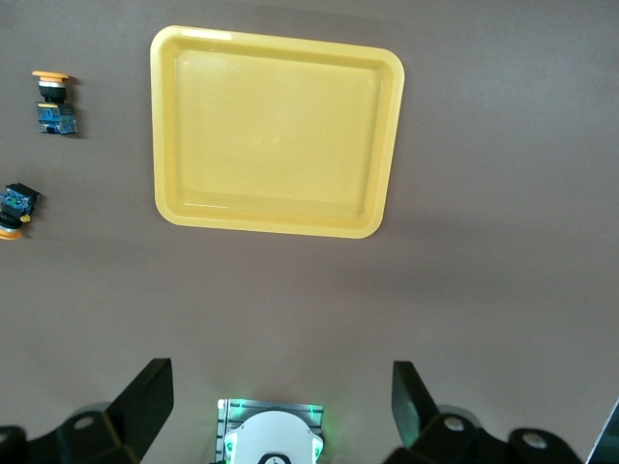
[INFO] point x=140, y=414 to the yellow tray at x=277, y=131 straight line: 18.4 inches.
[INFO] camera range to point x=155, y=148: 20.3 inches.
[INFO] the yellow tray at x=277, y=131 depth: 21.3 inches.
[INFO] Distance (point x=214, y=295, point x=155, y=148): 9.8 inches.
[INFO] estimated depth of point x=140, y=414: 4.8 inches.
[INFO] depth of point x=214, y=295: 24.4 inches.
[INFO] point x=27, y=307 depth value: 24.1 inches.
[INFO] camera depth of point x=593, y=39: 20.4 inches.
